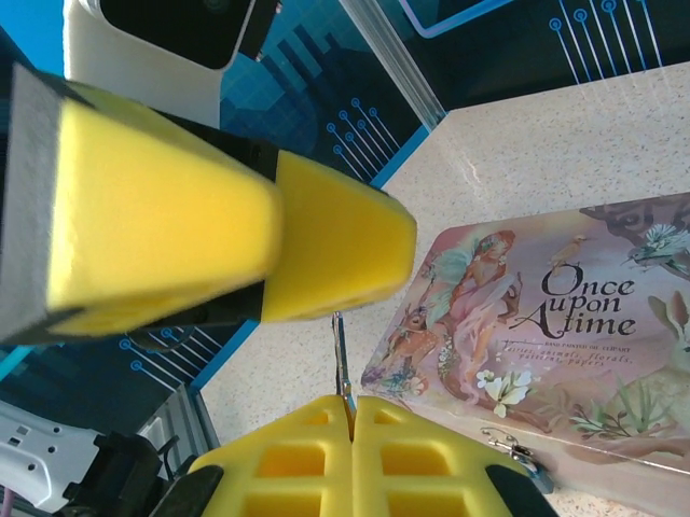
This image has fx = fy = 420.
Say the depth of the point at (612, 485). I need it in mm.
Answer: 227 millimeters
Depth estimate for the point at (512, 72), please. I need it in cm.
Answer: 69.3 centimeters
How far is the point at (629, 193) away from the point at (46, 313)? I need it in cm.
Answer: 47.6 centimeters
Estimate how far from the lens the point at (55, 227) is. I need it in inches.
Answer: 2.5 inches
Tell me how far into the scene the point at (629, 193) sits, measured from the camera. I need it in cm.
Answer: 40.7 centimeters
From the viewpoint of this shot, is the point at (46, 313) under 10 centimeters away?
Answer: yes
